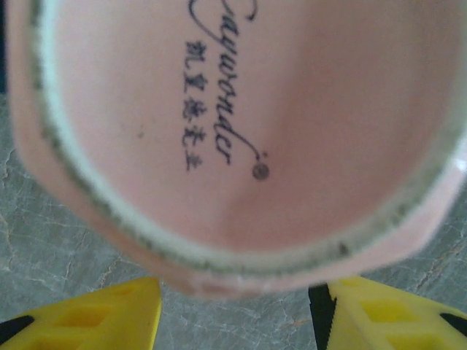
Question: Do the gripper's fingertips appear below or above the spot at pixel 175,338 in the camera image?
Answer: Above.

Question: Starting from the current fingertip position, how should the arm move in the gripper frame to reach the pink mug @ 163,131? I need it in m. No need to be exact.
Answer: Left: 0.01 metres, up: 0.06 metres, back: 0.04 metres.

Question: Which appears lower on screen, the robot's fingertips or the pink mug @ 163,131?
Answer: The robot's fingertips.

